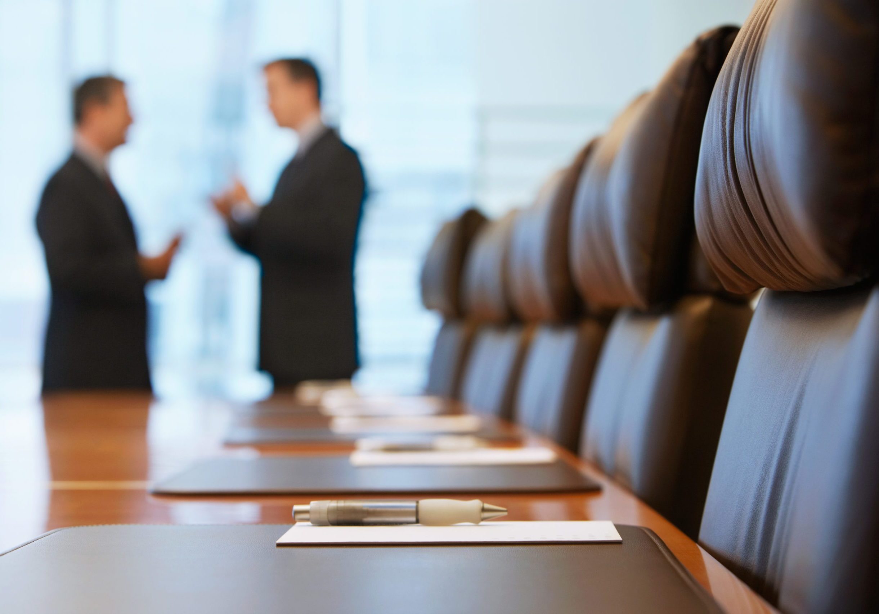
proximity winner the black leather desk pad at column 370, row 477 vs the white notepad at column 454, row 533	The white notepad.
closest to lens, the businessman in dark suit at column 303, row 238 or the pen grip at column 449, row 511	The pen grip.
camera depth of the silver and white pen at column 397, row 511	98.2cm.
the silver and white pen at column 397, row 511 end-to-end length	15.6cm.
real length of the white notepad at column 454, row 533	24.3cm.
